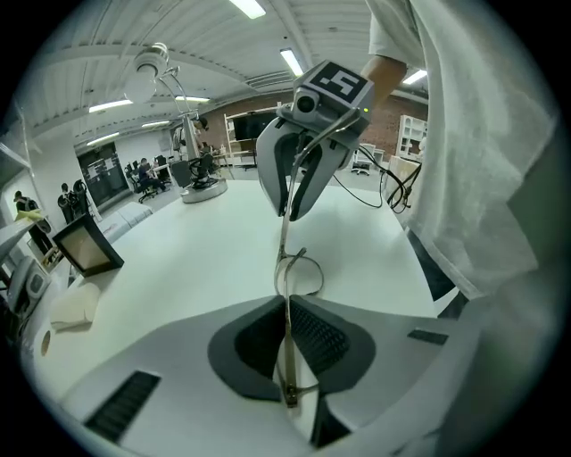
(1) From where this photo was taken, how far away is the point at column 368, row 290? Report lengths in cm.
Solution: 12.2 cm
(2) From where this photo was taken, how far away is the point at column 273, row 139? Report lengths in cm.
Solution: 12.5 cm
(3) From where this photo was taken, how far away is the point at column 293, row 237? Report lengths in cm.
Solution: 20.0 cm
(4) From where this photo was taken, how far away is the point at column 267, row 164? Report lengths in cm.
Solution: 12.2 cm
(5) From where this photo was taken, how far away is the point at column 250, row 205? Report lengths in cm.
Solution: 29.7 cm
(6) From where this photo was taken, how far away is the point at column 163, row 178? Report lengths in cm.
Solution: 323.8 cm
